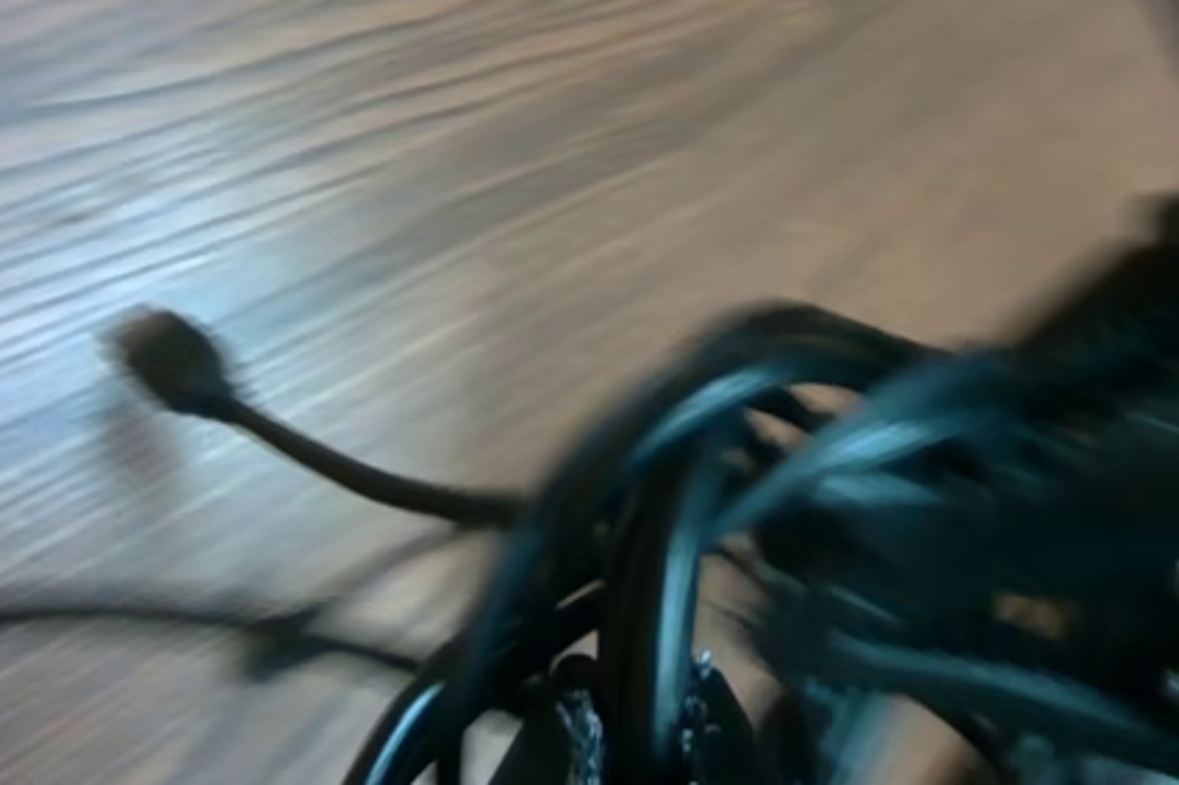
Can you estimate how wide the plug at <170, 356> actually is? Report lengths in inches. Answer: 0.9
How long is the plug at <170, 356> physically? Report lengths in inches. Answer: 1.4
